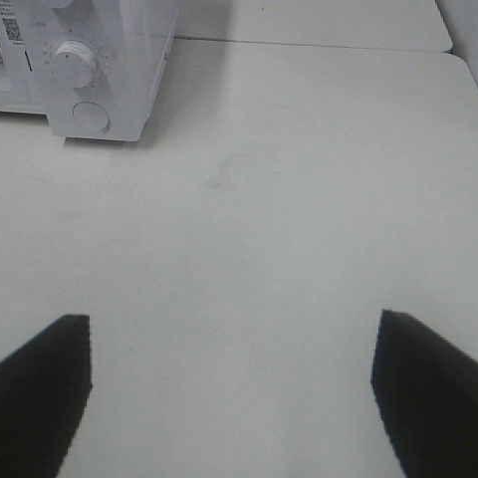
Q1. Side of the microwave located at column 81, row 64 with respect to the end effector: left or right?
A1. left

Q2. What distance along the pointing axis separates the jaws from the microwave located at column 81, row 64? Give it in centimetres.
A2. 36.0 centimetres

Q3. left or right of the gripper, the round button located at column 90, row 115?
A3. left

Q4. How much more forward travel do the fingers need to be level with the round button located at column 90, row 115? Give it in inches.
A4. 15.9 inches

